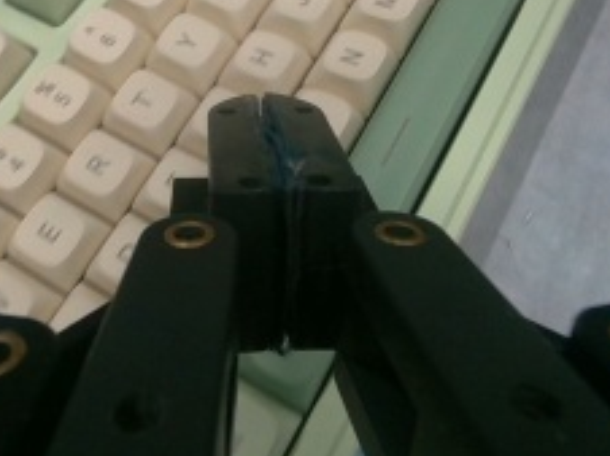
which way does the letter key at pixel (198, 49) need to move to get to the green space bar at pixel (446, 63)? left or right? Return JSON.
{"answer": "right"}
Can you tell me if the letter key at pixel (198, 49) is too wide for a gripper that opens to 33 mm? Return JSON.
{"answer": false}
